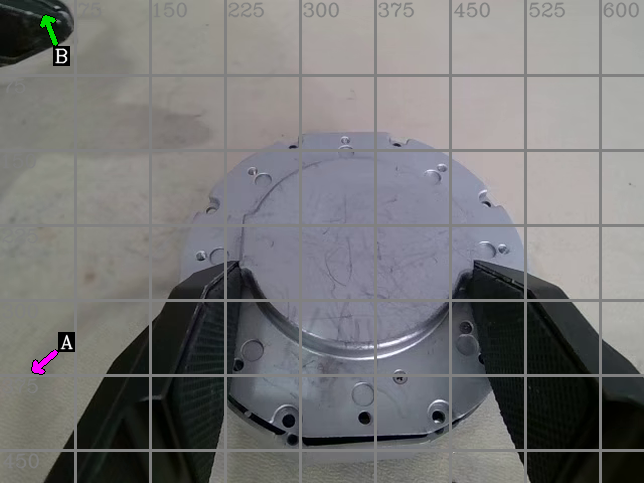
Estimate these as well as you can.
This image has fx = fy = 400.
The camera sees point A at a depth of four inches.
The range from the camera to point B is five inches.
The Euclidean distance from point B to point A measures four inches.
